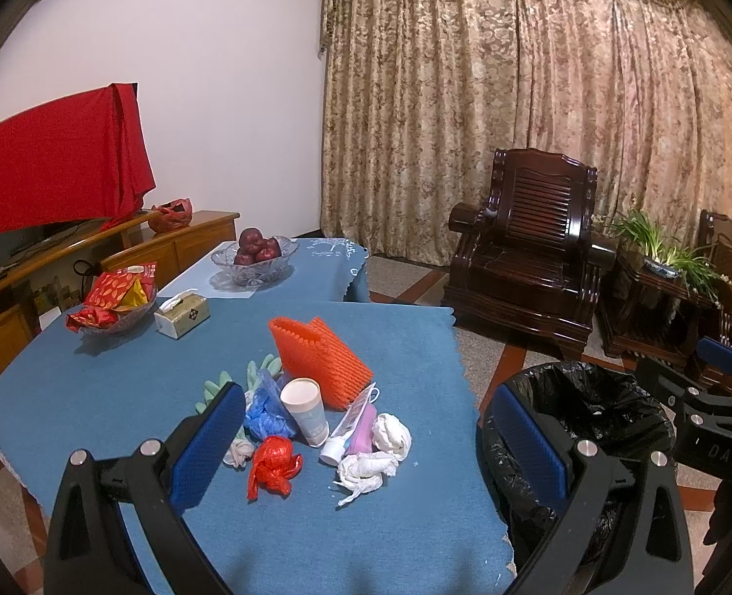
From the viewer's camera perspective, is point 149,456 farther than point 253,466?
No

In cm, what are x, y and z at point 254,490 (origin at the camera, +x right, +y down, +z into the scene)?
(-12.9, 22.2, 27.9)

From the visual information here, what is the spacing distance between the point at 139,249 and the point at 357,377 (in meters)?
1.262

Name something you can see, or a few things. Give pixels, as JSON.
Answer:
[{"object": "blue tablecloth", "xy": [98, 388]}]

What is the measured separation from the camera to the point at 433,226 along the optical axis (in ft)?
7.547

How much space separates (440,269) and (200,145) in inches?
77.53

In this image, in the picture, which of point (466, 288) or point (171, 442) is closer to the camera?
point (171, 442)

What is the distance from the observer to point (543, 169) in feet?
5.073

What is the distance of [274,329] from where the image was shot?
37.8 centimetres

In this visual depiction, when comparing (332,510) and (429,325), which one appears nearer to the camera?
(332,510)

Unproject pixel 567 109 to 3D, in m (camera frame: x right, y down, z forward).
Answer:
(1.324, -1.254, 1.366)

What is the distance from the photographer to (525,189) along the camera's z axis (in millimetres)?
1638

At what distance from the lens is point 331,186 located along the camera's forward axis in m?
2.635

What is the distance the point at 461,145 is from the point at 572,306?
143.0 cm

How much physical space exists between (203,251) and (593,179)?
2274 millimetres

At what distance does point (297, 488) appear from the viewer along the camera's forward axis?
301 mm

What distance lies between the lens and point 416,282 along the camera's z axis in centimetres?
210.0

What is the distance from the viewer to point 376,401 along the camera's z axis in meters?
0.440
